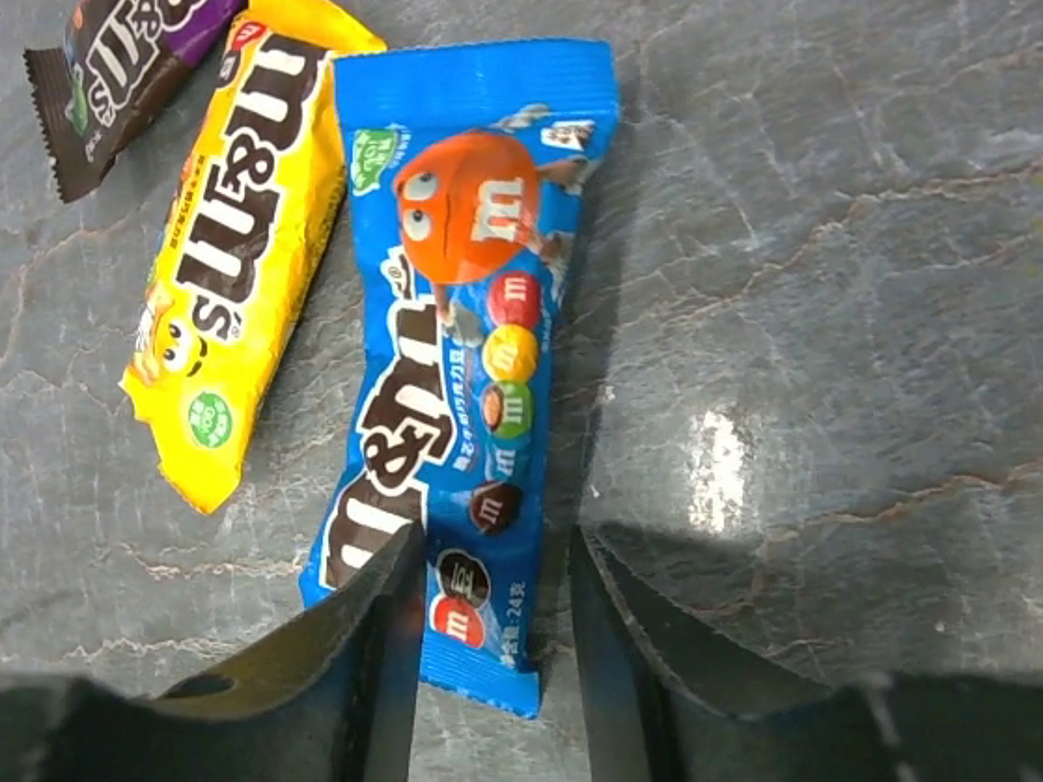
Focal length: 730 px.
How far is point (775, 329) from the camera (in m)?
0.133
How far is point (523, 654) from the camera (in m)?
0.145
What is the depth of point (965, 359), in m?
0.117
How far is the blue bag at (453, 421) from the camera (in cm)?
14.1
